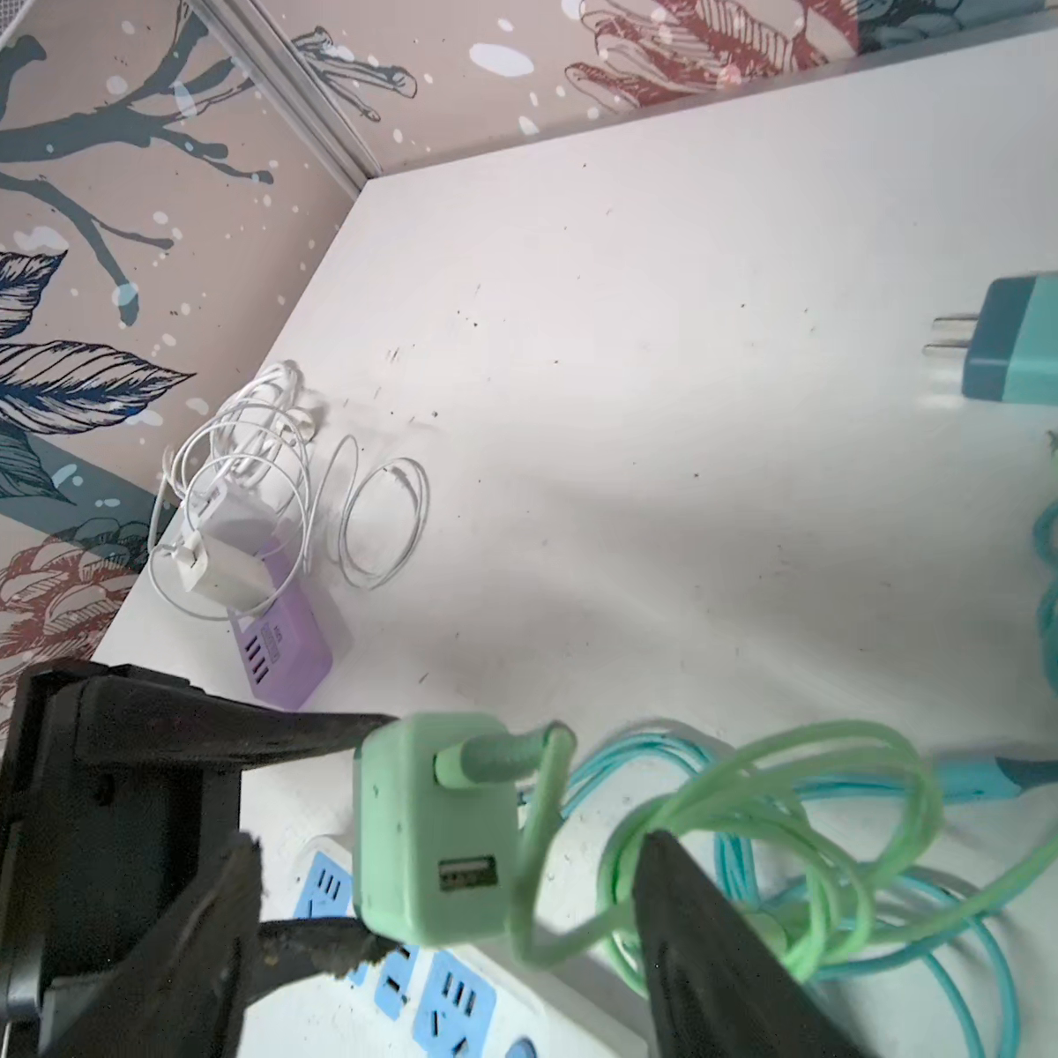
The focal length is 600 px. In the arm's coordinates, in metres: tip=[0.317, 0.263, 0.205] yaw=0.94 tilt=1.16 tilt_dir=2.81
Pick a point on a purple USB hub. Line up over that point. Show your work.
Purple USB hub: pixel (279, 641)
Spot straight below the gripper: (531, 875)
Gap right in the picture ≈ -0.250 m
Gap up in the picture ≈ 0.156 m
Picture right, in the arm's axes = (cos(yaw), sin(yaw)) = (cos(0.94), sin(0.94)) = (0.590, 0.808)
Picture up, in the arm's axes = (-sin(yaw), cos(yaw)) = (-0.808, 0.590)
Move = gap right × picture right + gap up × picture up = -0.250 × (0.590, 0.808) + 0.156 × (-0.808, 0.590) = (-0.274, -0.110) m
Target = tip + move = (0.317, 0.263) + (-0.274, -0.110) = (0.043, 0.153) m
Distance to move = √((-0.274)² + (-0.110)²) = 0.295 m
Already lined up (within 0.02 m)? 0.295 ≥ 0.02, so no
